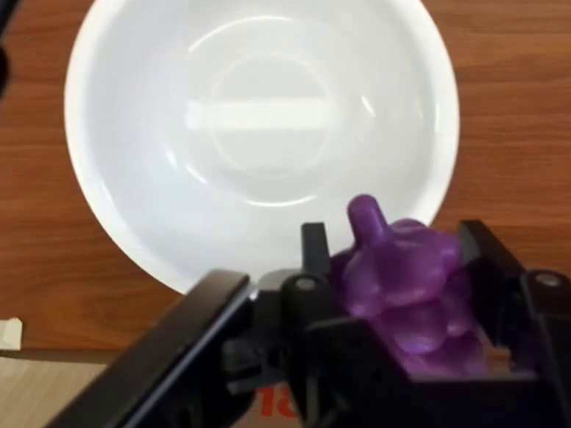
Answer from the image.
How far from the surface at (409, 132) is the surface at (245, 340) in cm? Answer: 21.9
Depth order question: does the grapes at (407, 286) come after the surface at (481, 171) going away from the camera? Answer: nope
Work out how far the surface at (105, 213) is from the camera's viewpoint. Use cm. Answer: 32.5
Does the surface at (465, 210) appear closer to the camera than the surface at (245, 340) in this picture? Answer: nope
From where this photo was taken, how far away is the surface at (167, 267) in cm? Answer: 33.3
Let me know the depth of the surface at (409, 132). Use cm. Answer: 30.5
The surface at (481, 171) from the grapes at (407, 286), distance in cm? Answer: 22.4
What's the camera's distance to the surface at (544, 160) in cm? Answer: 34.4
